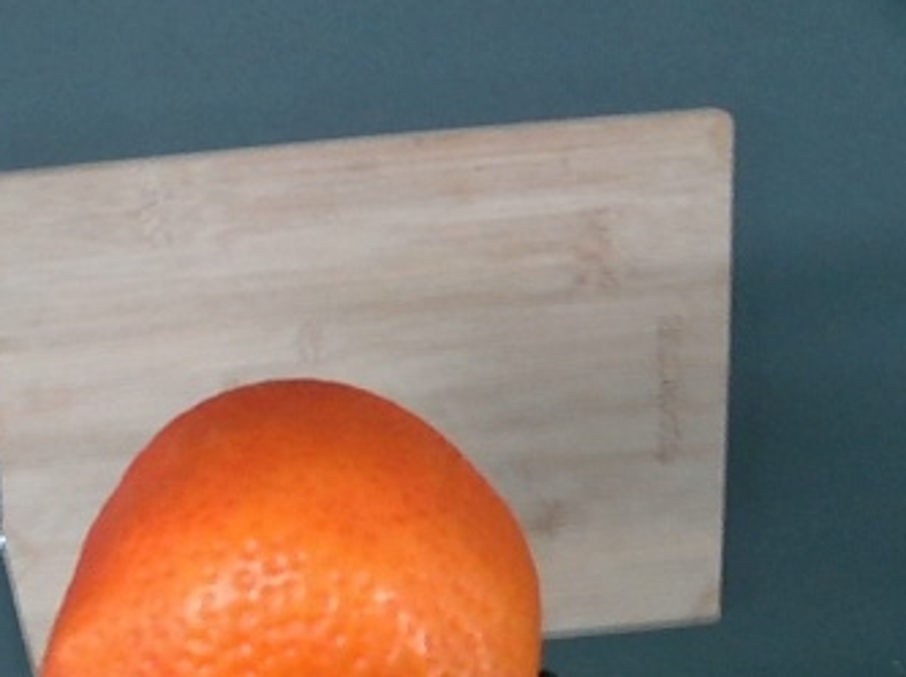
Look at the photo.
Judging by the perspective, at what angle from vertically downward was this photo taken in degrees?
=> 18°.
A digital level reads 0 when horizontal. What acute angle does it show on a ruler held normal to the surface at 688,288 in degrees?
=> 89°.
